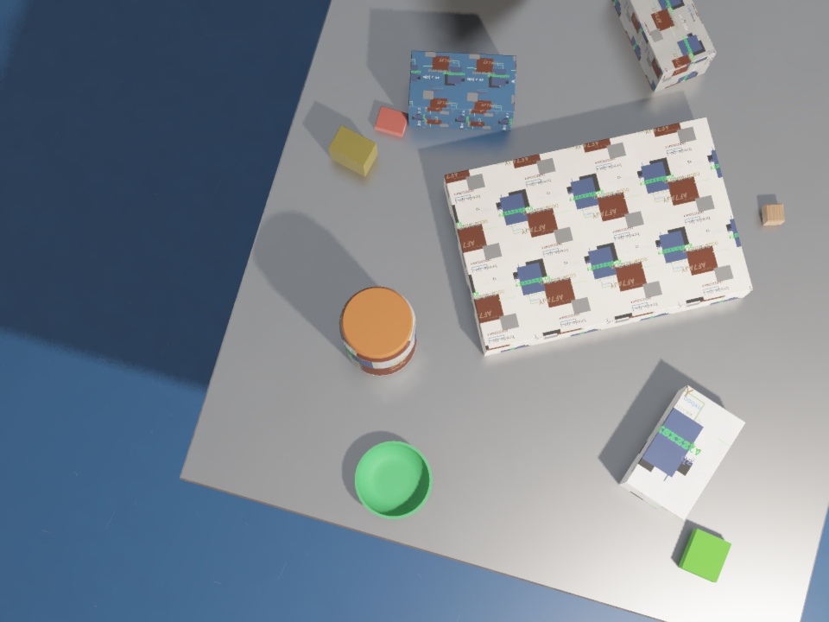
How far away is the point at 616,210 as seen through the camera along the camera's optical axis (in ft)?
5.467

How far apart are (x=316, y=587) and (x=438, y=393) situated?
699 millimetres

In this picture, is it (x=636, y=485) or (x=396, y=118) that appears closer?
(x=636, y=485)

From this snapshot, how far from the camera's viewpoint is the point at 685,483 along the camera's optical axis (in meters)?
1.608

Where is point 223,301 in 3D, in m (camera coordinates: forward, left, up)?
(2.346, 0.311, 0.015)

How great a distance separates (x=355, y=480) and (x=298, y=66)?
98.2 centimetres

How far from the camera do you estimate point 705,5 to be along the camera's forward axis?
176.2 cm

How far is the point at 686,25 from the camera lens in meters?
1.681

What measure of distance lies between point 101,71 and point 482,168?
3.214 ft

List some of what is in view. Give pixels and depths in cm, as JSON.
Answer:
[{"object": "block", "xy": [391, 121], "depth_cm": 172.6}]

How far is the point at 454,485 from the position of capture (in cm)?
166.9

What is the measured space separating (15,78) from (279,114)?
447 millimetres

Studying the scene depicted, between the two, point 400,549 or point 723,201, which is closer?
point 723,201

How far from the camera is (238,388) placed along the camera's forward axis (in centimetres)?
168.8

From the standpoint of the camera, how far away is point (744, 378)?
168.7 cm

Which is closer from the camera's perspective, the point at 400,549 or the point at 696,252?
the point at 696,252

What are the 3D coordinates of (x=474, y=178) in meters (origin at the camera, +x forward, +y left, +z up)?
(1.674, -0.070, 0.154)

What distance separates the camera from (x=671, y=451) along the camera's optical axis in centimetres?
161.4
